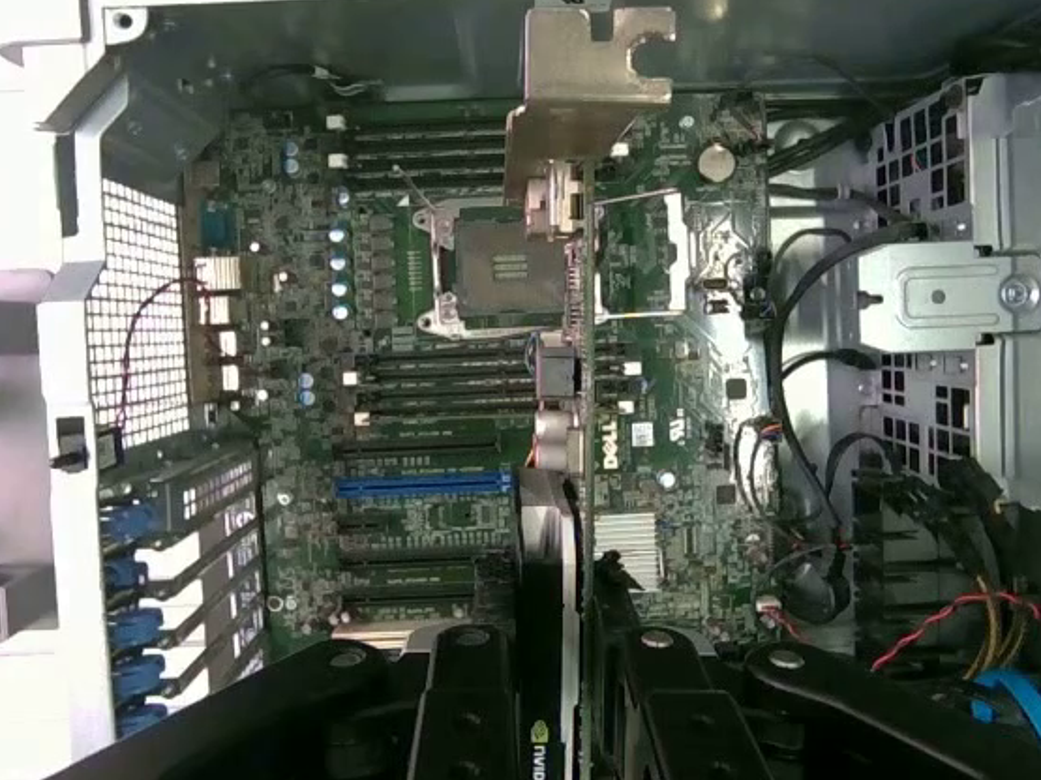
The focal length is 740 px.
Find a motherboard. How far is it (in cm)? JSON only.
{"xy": [383, 300], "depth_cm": 39.9}
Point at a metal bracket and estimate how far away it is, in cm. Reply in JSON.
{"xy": [929, 297], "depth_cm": 32.4}
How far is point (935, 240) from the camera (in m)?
0.352
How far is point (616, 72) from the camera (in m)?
0.118
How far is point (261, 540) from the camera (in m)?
0.406
